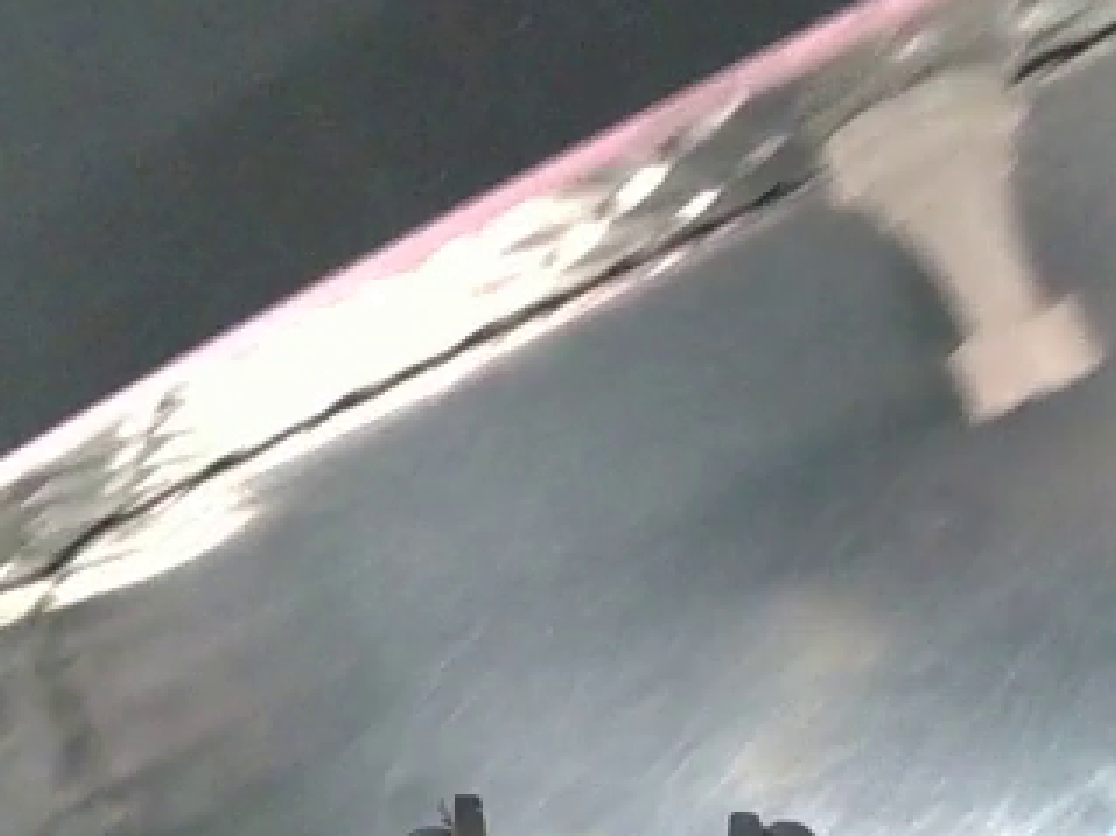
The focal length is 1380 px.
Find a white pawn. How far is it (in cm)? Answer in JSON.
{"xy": [925, 159], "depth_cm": 11.5}
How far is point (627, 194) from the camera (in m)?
0.110
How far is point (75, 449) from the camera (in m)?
0.115
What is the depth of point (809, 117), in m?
0.109
